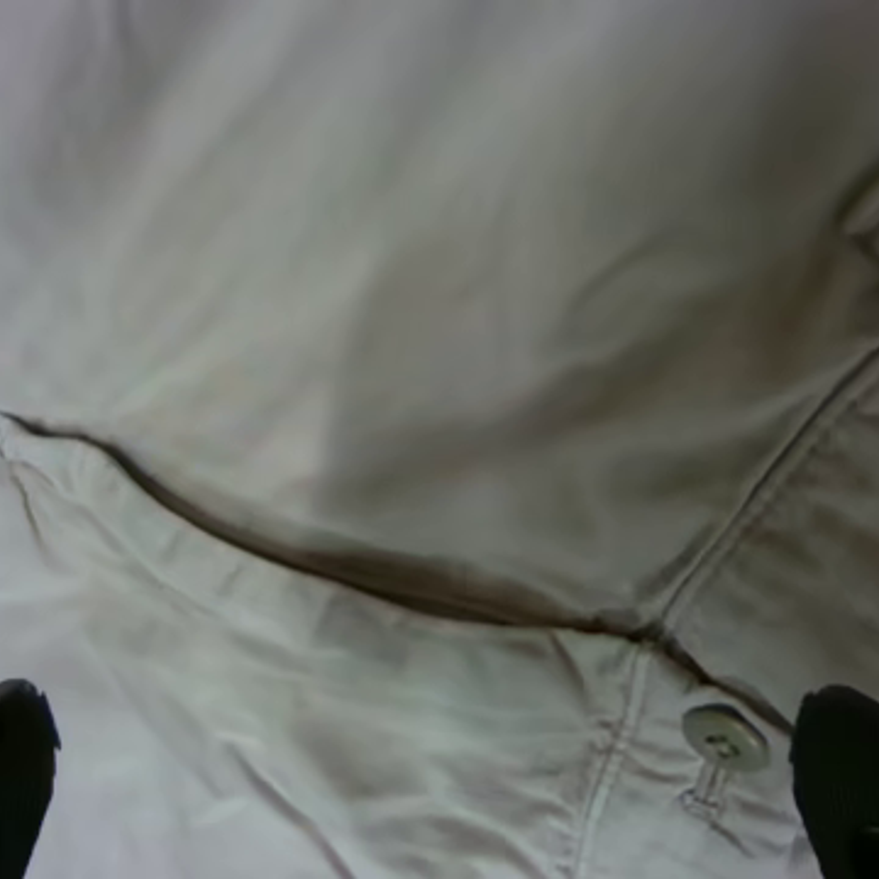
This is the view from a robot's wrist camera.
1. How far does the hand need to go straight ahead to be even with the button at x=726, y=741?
The button at x=726, y=741: 5.3 cm.
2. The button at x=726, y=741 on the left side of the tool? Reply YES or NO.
NO
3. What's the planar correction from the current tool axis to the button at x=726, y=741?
The gripper should go 6.4 cm to the right and 5.6 cm down.
